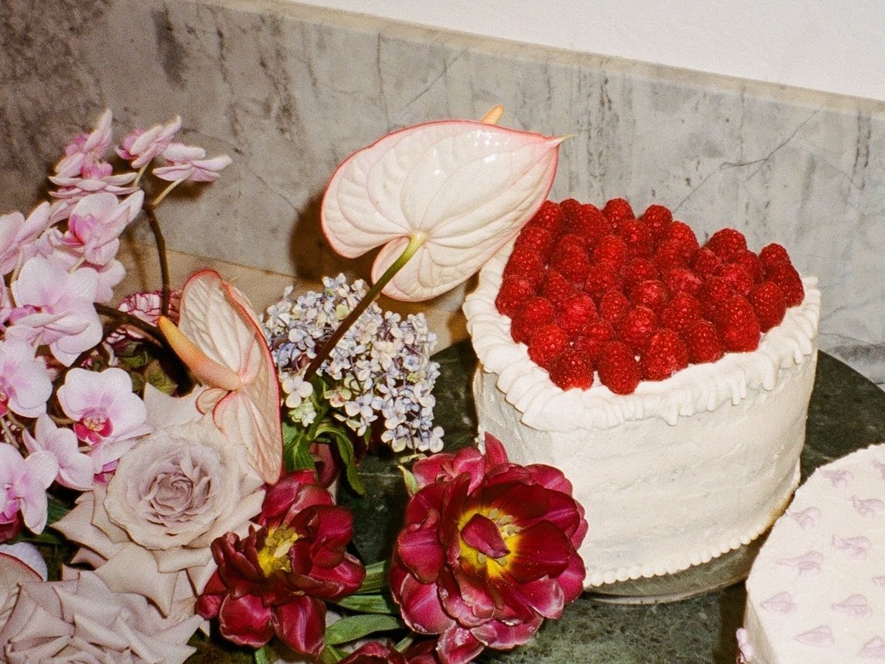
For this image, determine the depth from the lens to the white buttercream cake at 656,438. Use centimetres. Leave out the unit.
84.8
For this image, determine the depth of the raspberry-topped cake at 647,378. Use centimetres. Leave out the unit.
84.5
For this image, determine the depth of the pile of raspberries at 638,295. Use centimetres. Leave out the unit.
86.2
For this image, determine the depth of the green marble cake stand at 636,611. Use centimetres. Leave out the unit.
86.9
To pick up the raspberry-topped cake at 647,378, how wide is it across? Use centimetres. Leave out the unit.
16.5
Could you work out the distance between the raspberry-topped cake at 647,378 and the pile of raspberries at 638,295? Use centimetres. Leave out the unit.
4.4
